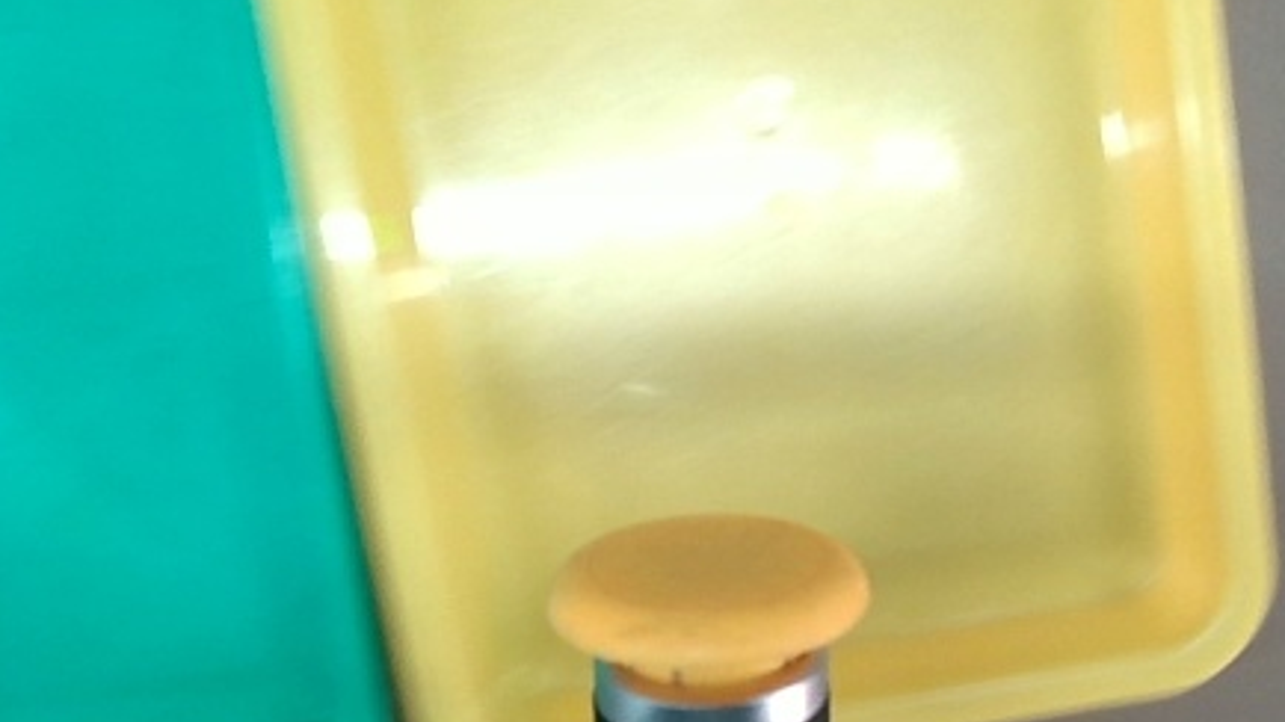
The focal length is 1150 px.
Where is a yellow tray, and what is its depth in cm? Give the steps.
Location: (756, 113)
Edge pixels: (316, 261), (1232, 165)
Span in pixels = √((1232 − 316)² + (261 − 165)²) = 921 px
Real span ≈ 26.5 cm
Depth = focal length × real span ÷ span in pixels = 1150 × 26.5 ÷ 921 = 33.1 cm
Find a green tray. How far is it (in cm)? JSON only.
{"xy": [113, 631], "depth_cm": 36.2}
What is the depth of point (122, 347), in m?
0.350
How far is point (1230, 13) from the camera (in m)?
0.355
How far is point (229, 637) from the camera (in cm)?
36.4
